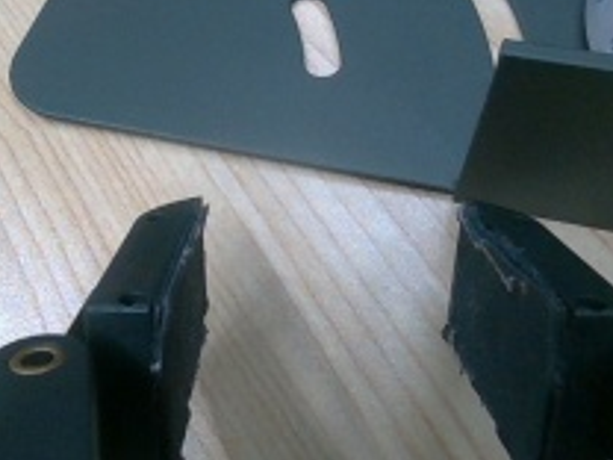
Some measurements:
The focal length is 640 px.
Now find how far pixel x=131, y=213 is from pixel x=508, y=373. (Unit: cm) Tell me briefly.

Straight line: 7.8cm.

Is it pixel x=449, y=157 or pixel x=169, y=343 that's farther from the camera? Tell me briefly.

Pixel x=449, y=157, it's more distant.

Am I right that pixel x=508, y=373 is closer to the camera than pixel x=249, y=81, or not? (yes/no)

Yes

